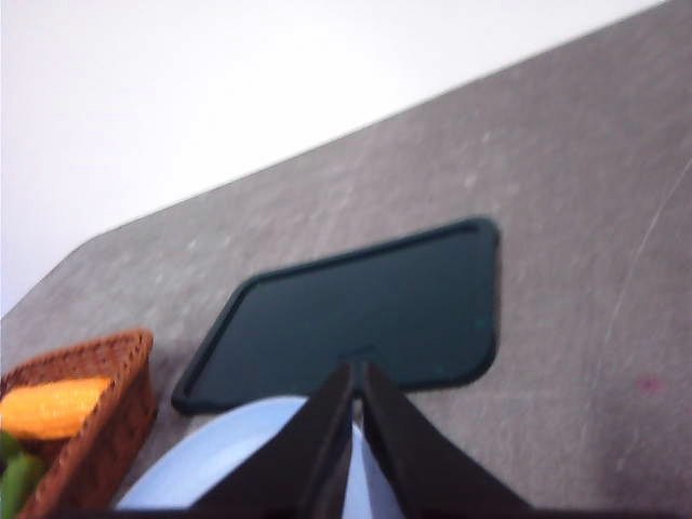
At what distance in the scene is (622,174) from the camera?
37.0cm

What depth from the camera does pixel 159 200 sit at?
92.7 cm

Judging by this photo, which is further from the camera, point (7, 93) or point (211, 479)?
point (7, 93)

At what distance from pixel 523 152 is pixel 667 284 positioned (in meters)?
0.22

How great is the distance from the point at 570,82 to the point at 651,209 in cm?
26.6

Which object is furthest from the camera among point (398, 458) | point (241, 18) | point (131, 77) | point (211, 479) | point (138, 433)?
point (131, 77)

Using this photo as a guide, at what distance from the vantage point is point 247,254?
0.58 metres

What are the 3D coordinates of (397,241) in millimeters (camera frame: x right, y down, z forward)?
(37, -15, 426)

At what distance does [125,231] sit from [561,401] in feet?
2.83

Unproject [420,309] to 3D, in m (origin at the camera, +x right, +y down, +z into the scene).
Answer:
(0.046, 0.037, 0.348)

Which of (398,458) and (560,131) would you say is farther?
(560,131)

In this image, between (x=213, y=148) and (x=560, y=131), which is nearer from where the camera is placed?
(x=560, y=131)

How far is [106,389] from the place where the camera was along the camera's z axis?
347 mm

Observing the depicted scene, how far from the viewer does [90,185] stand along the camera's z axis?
0.94 m

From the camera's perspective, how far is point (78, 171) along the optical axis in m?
0.92

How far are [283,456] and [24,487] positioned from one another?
36.9 cm

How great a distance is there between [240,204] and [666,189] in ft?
1.82

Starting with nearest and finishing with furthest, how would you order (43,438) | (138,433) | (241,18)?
(138,433), (43,438), (241,18)

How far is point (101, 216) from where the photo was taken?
38.61 inches

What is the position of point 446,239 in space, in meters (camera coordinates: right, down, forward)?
(0.074, -0.016, 0.401)

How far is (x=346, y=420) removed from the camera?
0.311 ft

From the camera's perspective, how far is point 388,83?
27.97 inches

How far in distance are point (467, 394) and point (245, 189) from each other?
0.59 m
